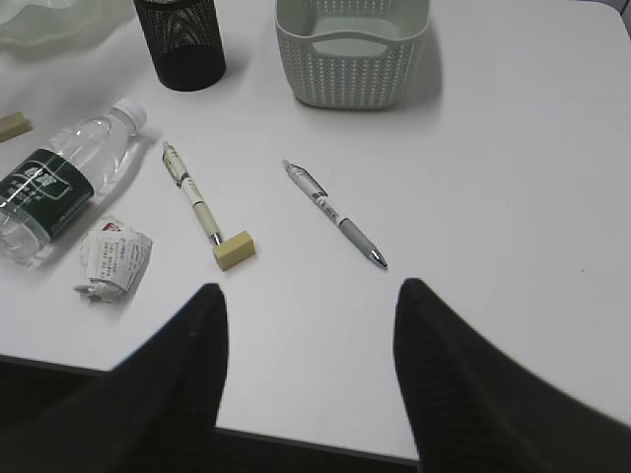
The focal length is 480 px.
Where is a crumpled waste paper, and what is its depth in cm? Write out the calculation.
Pixel: (111, 257)
Endpoints: (80, 249), (142, 276)
Size in the image = sqrt((142 - 80)**2 + (276 - 249)**2) = 68 px
Physical size ~ 5.1 cm
Distance = focal length * physical size / size in the image = 480 * 5.1 / 68 = 36.0 cm
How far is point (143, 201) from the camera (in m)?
0.436
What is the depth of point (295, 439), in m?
0.315
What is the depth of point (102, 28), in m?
0.600
